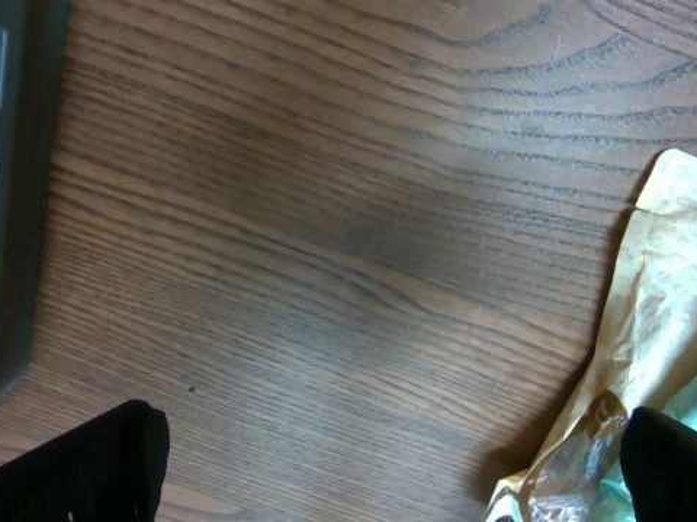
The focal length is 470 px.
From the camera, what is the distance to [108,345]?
246 mm

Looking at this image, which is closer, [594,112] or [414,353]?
[594,112]

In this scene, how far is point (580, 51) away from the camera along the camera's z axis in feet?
0.577

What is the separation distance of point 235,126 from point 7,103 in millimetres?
76

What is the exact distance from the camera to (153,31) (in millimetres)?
197

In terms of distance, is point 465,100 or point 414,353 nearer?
point 465,100

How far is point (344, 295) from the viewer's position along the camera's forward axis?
0.220 metres

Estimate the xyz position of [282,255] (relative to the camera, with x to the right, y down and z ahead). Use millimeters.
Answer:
(-29, -2, 219)

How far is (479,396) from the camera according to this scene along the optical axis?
22.7cm

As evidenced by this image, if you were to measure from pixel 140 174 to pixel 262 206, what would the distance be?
0.183 ft

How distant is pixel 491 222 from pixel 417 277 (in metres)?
0.041

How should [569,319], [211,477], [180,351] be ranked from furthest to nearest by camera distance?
1. [211,477]
2. [180,351]
3. [569,319]

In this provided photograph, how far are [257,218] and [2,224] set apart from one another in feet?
0.306

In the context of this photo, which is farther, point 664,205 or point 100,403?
point 100,403

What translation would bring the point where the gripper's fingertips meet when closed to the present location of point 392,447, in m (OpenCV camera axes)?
(0.016, 0.063, 0.148)

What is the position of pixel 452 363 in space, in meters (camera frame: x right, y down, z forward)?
(0.050, 0.049, 0.223)

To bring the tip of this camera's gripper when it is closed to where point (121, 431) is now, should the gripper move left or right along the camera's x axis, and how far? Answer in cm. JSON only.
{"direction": "left", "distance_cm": 4.8}

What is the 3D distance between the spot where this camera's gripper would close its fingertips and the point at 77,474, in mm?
52

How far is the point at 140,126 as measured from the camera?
20.9 centimetres

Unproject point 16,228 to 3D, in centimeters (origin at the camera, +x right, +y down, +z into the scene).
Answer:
(-14.0, -1.4, 21.0)

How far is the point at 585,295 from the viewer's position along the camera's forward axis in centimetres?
20.4

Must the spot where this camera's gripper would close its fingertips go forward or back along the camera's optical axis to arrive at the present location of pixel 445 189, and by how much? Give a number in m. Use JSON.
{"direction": "forward", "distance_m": 0.104}

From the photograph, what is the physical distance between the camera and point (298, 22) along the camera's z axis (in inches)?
7.39

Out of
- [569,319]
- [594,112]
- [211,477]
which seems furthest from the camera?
[211,477]

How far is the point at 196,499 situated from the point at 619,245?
0.845 ft

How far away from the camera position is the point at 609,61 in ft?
0.575

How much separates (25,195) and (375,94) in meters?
0.154
